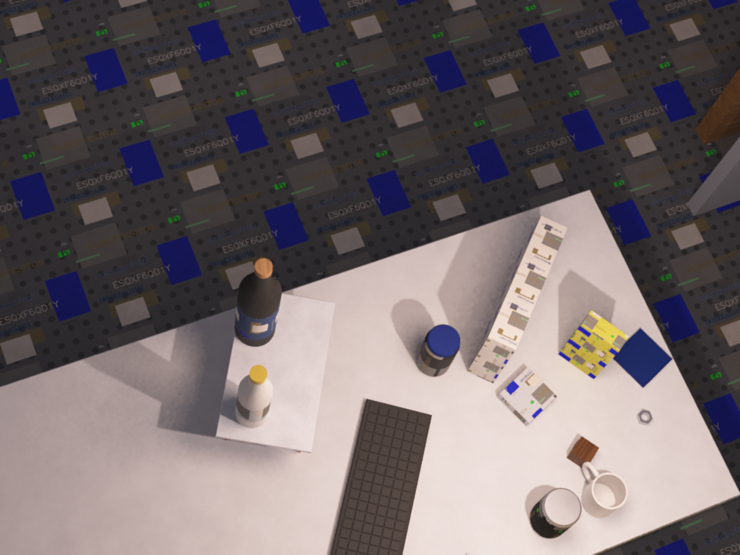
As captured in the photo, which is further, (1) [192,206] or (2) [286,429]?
(1) [192,206]

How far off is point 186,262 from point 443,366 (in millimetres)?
1274

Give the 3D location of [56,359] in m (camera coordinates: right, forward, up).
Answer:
(-0.807, 3.628, -0.211)

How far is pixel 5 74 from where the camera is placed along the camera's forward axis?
391.3 centimetres

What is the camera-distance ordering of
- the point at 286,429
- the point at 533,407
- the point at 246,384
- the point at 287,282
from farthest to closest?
the point at 287,282 > the point at 533,407 > the point at 286,429 > the point at 246,384

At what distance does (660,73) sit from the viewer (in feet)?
13.72

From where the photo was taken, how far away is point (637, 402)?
278.3 cm

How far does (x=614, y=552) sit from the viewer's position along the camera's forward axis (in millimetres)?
3622

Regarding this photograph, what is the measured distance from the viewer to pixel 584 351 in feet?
8.91

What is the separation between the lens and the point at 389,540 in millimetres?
2602

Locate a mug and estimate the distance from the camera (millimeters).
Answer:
[603,492], 2701 millimeters

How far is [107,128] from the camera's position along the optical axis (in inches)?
153.18

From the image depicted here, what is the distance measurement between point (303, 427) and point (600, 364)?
1.959ft

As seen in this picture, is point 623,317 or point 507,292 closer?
point 507,292

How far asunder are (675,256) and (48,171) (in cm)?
175.0

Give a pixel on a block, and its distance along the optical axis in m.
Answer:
(582, 452), 2.689 m

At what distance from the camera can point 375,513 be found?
2.62 metres

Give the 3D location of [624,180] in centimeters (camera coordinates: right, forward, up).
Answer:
(72.9, 403.3, 27.8)

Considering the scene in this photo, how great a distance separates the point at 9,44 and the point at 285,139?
820 mm
